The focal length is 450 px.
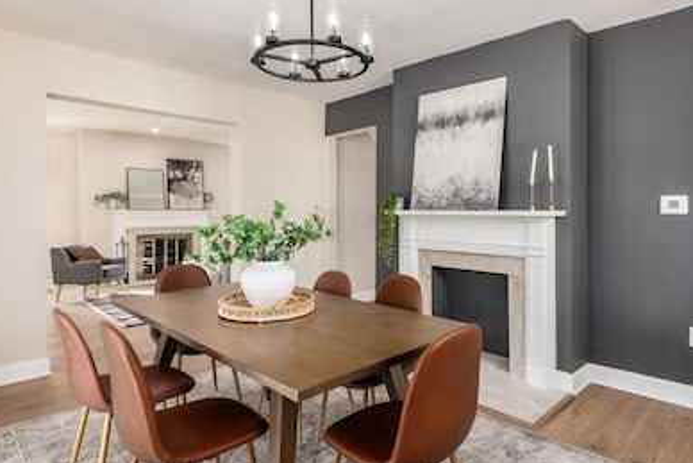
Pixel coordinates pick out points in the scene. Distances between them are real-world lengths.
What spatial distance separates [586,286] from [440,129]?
5.33 feet

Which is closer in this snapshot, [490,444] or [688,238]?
[490,444]

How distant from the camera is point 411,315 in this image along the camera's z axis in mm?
2097

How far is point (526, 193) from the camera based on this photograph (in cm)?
319

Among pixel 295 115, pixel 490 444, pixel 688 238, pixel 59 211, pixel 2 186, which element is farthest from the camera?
pixel 59 211

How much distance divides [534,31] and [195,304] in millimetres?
2836

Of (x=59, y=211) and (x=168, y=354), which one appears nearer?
(x=168, y=354)

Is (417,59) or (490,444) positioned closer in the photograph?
(490,444)

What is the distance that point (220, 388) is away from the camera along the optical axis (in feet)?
10.3

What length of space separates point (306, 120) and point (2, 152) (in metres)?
2.84

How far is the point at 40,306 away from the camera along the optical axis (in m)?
3.42

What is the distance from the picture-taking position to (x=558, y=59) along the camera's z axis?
298cm

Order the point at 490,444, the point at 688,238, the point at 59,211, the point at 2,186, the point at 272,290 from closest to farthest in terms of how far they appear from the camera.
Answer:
the point at 272,290
the point at 490,444
the point at 688,238
the point at 2,186
the point at 59,211

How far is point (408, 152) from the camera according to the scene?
13.0ft

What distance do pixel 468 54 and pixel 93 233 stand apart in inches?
260

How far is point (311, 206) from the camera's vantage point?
5.29m

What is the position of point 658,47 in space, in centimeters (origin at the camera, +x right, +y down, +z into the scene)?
(204, -121, 285)

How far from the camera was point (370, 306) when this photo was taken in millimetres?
2316

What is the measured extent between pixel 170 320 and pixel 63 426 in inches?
50.7

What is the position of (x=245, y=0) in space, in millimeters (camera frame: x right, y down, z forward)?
(-599, -1390, 2706)

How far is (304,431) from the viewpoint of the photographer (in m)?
2.51

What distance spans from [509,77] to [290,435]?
2896 mm

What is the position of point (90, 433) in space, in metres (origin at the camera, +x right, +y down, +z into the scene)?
(-1.38, 1.09, 2.51)
